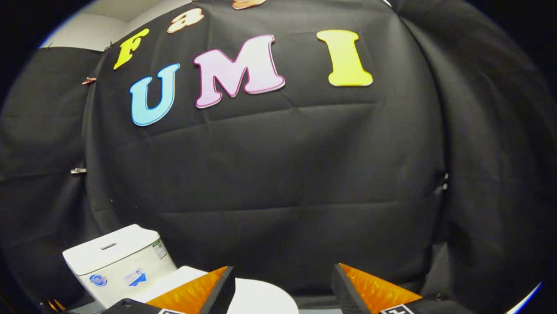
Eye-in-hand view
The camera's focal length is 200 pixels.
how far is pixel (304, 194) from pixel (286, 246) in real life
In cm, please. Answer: 23.9 cm
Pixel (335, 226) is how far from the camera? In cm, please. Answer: 63.7 cm
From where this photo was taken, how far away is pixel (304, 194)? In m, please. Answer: 0.661 m
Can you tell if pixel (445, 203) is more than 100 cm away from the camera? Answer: nope
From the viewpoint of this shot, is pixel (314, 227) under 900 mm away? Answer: yep
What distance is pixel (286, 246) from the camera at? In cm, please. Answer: 67.3 cm
